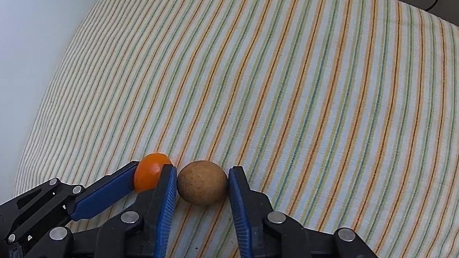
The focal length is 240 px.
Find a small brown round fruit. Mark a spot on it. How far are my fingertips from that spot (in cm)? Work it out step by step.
Where the fingertips would meet: pixel (201, 178), depth: about 12.9 cm
Small brown round fruit: pixel (201, 181), depth: about 10.9 cm
Forward = object depth - fingertip depth = 10.9 - 12.9 = -2.0 cm
Right of the fingertips: about 0.0 cm
Down from the fingertips: about -0.4 cm
Distance = sqrt(forward^2 + right^2 + down^2) = sqrt((-2.0)^2 + 0.0^2 + (-0.4)^2) = 2.0 cm
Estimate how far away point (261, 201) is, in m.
0.089
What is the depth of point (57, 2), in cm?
20.9
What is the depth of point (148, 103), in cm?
14.9
